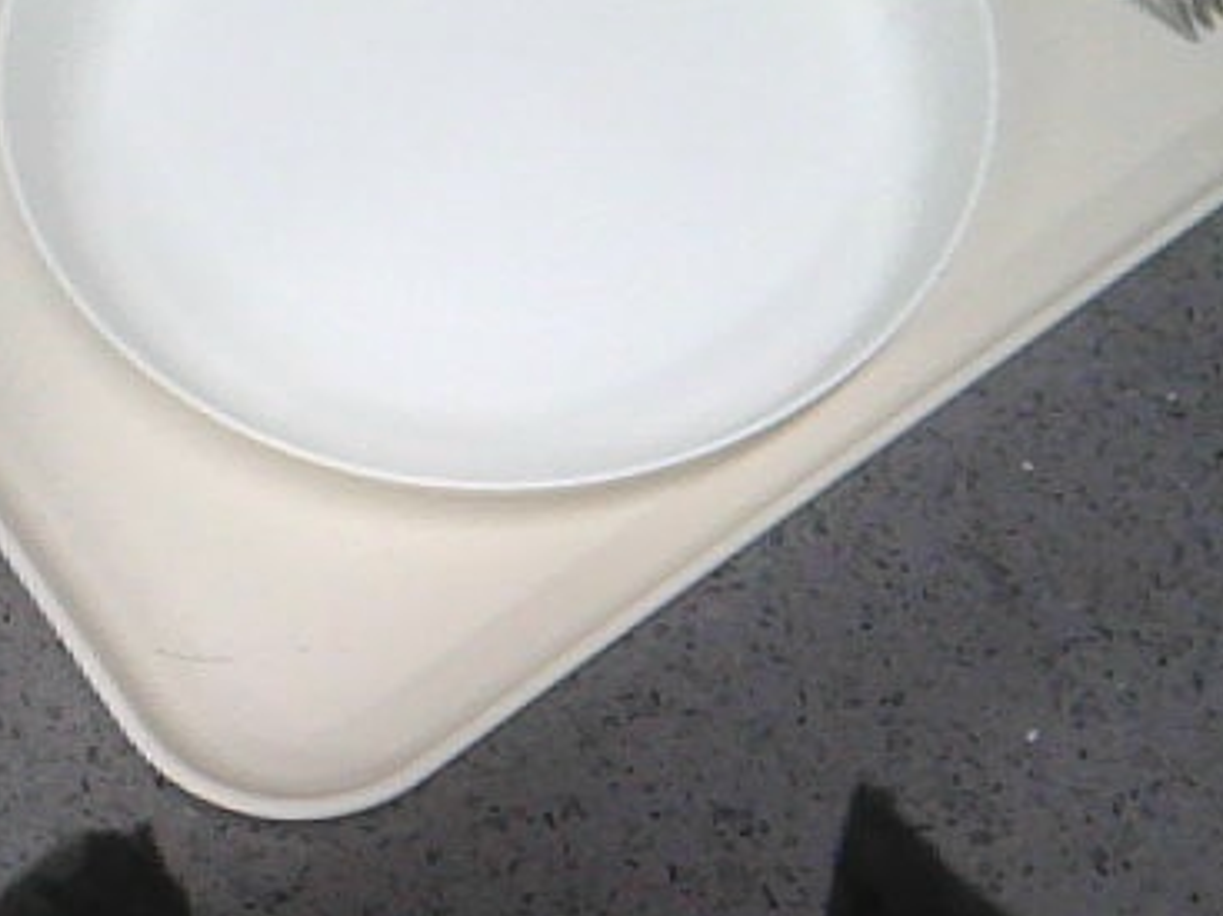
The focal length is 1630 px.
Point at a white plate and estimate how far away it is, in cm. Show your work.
Location: (468, 168)
Edge pixels: (11, 171), (981, 171)
Size in pixels = 981 - 11 = 970 px
Actual size ≈ 17.7 cm
Distance = focal length · actual size / size in pixels = 1630 · 17.7 / 970 = 29.7 cm
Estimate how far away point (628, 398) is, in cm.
29.6
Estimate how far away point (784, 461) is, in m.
0.29
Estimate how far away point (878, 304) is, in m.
0.29
